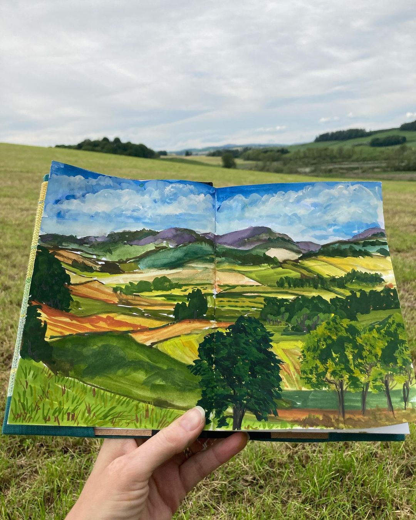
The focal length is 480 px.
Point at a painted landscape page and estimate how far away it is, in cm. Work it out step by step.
Position in the image: (210, 306)
Edges: (29, 300), (401, 316)
Size in pixels = sqrt((401 - 29)**2 + (316 - 300)**2) = 372 px
True size ~ 27.7 cm
Distance from the camera = focal length * true size / size in pixels = 480 * 27.7 / 372 = 35.7 cm
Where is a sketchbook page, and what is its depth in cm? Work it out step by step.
Position in the image: (116, 302)
Edges: (87, 425), (143, 181)
Size in pixels = sqrt((143 - 87)**2 + (425 - 181)**2) = 250 px
True size ~ 18.7 cm
Distance from the camera = focal length * true size / size in pixels = 480 * 18.7 / 250 = 35.9 cm
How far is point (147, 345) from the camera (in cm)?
34.9
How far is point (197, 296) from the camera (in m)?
0.361
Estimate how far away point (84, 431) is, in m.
0.327
